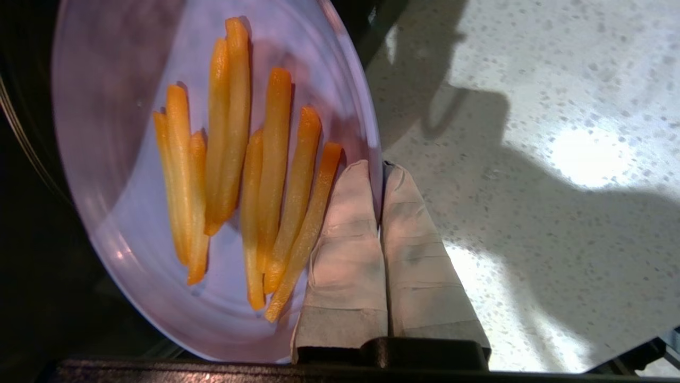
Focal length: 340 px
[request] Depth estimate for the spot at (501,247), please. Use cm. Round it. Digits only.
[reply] 22
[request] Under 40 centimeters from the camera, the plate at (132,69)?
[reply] yes
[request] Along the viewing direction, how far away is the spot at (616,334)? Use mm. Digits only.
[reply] 206
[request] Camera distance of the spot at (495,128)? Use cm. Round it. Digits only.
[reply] 20
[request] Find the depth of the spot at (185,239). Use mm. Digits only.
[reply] 177
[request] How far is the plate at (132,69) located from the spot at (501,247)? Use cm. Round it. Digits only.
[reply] 24
